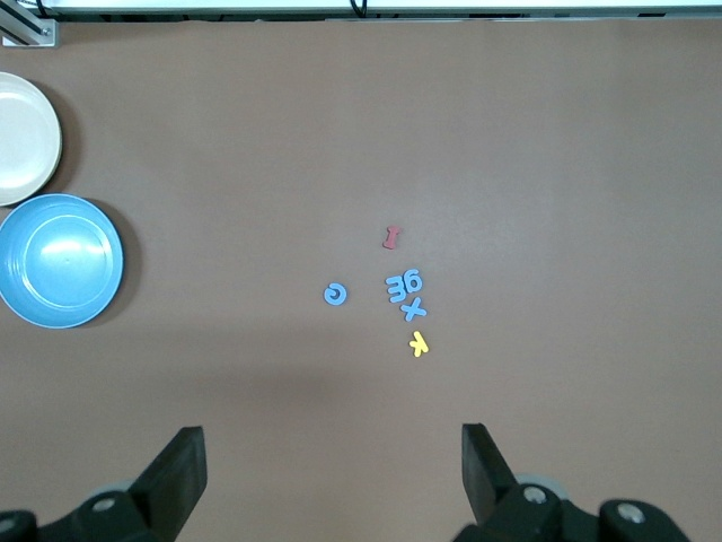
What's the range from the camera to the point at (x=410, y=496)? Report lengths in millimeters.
640 mm
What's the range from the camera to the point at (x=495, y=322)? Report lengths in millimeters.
634 mm
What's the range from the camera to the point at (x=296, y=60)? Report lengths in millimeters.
646 mm
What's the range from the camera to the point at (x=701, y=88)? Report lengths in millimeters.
621 mm
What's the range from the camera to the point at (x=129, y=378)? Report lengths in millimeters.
658 mm
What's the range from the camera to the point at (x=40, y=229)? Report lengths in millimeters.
654 mm
